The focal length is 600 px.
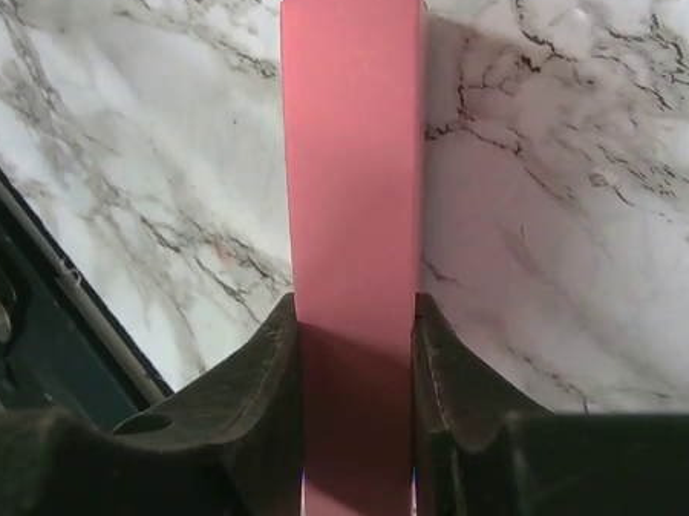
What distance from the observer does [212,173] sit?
0.254m

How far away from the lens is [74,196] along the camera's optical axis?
1.072 feet

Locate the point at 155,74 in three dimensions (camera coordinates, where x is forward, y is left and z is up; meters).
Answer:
(0.262, 0.082, 0.080)

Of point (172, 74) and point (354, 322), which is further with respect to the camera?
point (172, 74)

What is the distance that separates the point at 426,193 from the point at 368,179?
8.7cm

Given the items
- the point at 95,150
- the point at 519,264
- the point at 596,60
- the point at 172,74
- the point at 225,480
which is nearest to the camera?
the point at 225,480

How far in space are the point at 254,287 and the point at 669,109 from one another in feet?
0.556

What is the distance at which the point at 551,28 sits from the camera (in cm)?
15.6

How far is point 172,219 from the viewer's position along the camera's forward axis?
278mm

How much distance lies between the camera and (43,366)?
15.41 inches

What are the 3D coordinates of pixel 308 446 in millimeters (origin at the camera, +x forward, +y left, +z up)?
(126, 7, -38)

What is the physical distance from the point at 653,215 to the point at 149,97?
0.697 ft

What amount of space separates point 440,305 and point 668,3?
4.33 inches

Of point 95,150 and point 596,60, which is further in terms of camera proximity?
point 95,150

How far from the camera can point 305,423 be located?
12.4 centimetres

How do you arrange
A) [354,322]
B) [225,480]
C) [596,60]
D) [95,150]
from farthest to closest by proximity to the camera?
[95,150]
[596,60]
[354,322]
[225,480]

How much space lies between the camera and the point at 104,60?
0.928ft

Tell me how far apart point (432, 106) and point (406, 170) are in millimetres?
84

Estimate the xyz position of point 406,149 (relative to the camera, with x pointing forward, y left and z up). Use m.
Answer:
(0.106, -0.011, 0.019)

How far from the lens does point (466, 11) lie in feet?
0.555

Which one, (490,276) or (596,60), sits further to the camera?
(490,276)

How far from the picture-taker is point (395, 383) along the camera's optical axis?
0.118 meters
